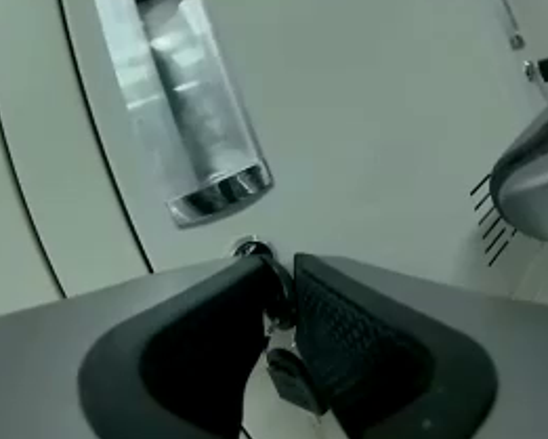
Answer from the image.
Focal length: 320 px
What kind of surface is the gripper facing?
A smooth, pale panel
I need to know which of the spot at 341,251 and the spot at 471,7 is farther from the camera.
The spot at 471,7.
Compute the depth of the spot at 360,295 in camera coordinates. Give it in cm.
8.5 centimeters.
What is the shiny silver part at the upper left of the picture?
A metal handle
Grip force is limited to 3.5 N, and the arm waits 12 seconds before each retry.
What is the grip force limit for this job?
The grip force limit is 3.5 N.
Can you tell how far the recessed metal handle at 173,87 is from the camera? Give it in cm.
10.8 centimeters.
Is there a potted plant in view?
No, there is no potted plant in view.
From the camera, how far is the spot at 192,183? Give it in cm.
11.7 centimeters.
